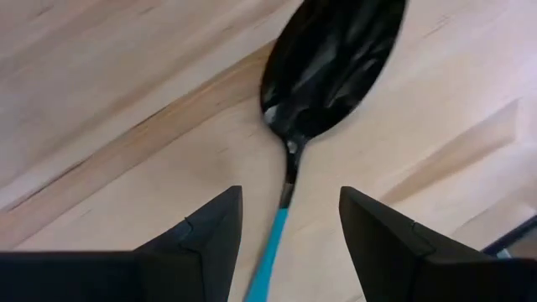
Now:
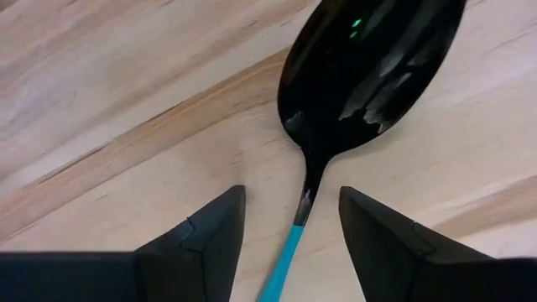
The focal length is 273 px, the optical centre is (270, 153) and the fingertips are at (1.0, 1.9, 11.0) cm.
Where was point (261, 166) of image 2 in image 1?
[245, 159]
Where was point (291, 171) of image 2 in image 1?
[272, 160]
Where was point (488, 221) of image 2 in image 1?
[424, 182]
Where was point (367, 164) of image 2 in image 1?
[336, 143]
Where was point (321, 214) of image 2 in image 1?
[303, 194]
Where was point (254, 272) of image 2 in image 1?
[243, 262]
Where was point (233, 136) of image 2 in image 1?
[217, 134]
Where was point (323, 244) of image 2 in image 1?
[305, 222]
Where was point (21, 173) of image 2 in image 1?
out of view
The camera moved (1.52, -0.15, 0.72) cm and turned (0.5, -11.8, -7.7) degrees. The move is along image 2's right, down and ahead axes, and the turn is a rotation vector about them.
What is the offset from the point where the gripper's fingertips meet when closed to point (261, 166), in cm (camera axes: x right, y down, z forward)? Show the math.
Match in image 1: (245, 159)
Lens distortion: small
Corrected for the turn = (245, 159) rotated by (-0.5, 11.8, 7.7) degrees = (301, 162)
Disparity in x = 301 - 261 = 40 px
Pixels from centre = 301 - 270 = 31 px
Depth = (focal length * move right - pixels from centre * move ahead) / disparity = (273 * 1.52 - 31 * 0.72) / 40 = (414.96 - 22.32) / 40 = 392.64 / 40 = 9.8 cm
Right of the camera = (x - centre x) * depth / focal length = (261 - 270) * 9.8 / 273 = -0.3 cm
Down from the camera = (y - centre y) * depth / focal length = (166 - 153) * 9.8 / 273 = 0.5 cm
Offset = (right, down, depth) - fingertips = (-0.3, 0.5, 9.8) - (1.0, 1.9, 11.0) = (-1.3, -1.4, -1.2) cm
Between the fingers? maybe
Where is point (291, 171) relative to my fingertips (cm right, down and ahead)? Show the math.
Match in image 1: (272, 160)
Lens distortion: small
Corrected for the turn = (272, 160) rotated by (-0.5, 11.8, 7.7) degrees = (328, 167)
Disparity in x = 328 - 291 = 37 px
Pixels from centre = 328 - 270 = 58 px
Depth = (focal length * move right - pixels from centre * move ahead) / disparity = (273 * 1.52 - 58 * 0.72) / 37 = (414.96 - 41.76) / 37 = 373.2 / 37 = 10.1 cm
Right of the camera = (x - centre x) * depth / focal length = (291 - 270) * 10.1 / 273 = 0.8 cm
Down from the camera = (y - centre y) * depth / focal length = (171 - 153) * 10.1 / 273 = 0.7 cm
Offset = (right, down, depth) - fingertips = (0.8, 0.7, 10.1) - (1.0, 1.9, 11.0) = (-0.2, -1.2, -0.9) cm
Between the fingers? maybe
